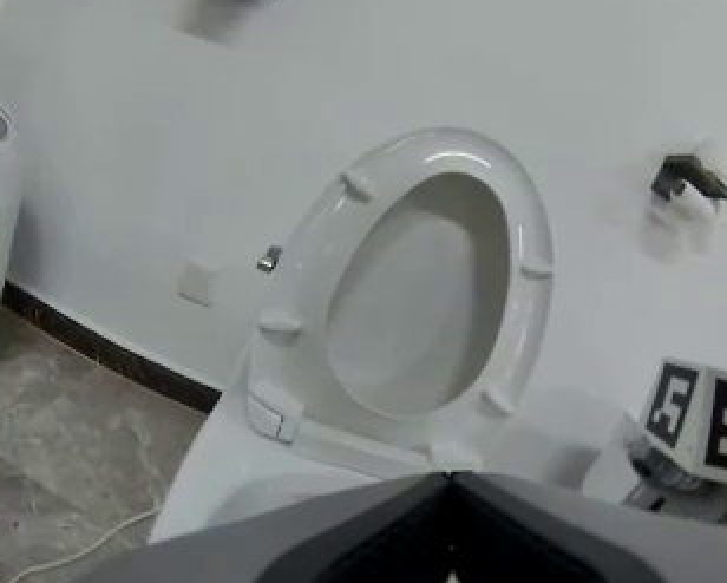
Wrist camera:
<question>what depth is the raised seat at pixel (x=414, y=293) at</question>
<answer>47.9 cm</answer>
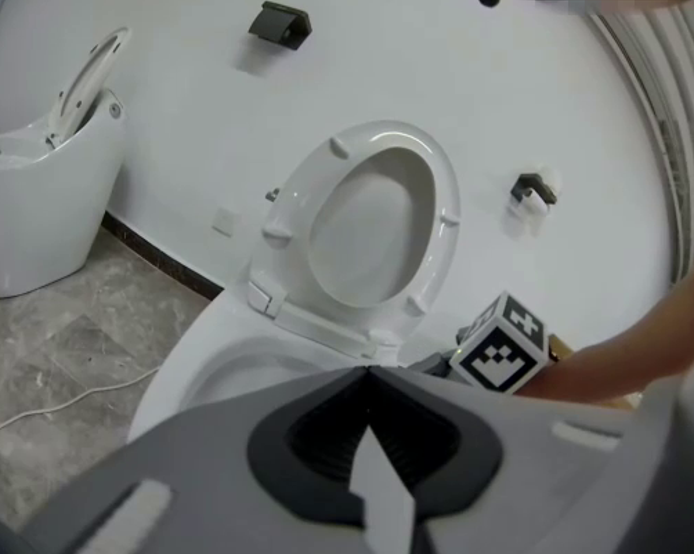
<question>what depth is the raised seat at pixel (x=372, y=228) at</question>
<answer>41.5 cm</answer>
